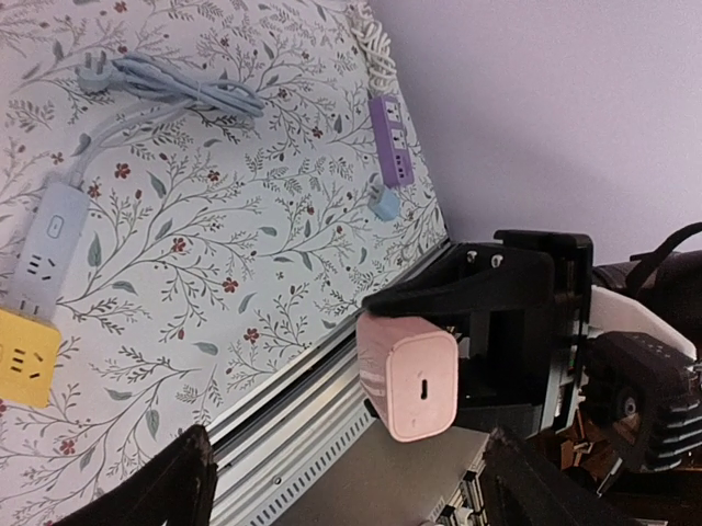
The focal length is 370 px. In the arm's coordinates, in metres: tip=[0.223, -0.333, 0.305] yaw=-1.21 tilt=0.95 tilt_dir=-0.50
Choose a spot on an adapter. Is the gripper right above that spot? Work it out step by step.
Adapter: pixel (37, 278)
Where the gripper would land: (112, 339)
Error right in the picture: about -0.075 m
Error up in the picture: about 0.051 m
Picture right, in the arm's axes = (cos(yaw), sin(yaw)) = (cos(-1.21), sin(-1.21)) = (0.353, -0.936)
Picture up, in the arm's axes = (-sin(yaw), cos(yaw)) = (0.936, 0.353)
Move = error right * picture right + error up * picture up = -0.075 * (0.353, -0.936) + 0.051 * (0.936, 0.353) = (0.021, 0.088) m
New position = tip + move = (0.223, -0.333) + (0.021, 0.088) = (0.244, -0.245) m
Distance to move = sqrt(0.021^2 + 0.088^2) = 0.090 m
Lined up (within 0.02 m)? 0.090 >= 0.02, so no
